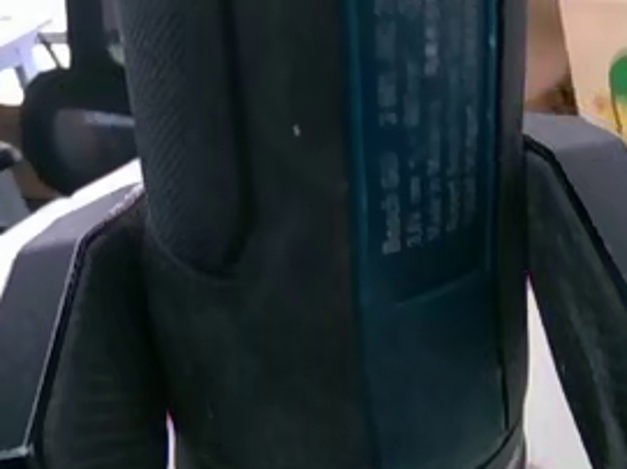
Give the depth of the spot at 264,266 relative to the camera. That's 73 millimeters.
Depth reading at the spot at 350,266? Roughly 72 millimeters from the viewpoint.
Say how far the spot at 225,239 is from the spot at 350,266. roughly 10 millimeters
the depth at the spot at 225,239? The depth is 73 millimeters.
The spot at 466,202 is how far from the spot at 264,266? ~17 millimeters
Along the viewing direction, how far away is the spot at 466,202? It's about 73 millimeters away.
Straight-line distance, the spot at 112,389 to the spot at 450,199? Around 32 millimeters, point to point.
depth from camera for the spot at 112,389 I'd say 76 millimeters.
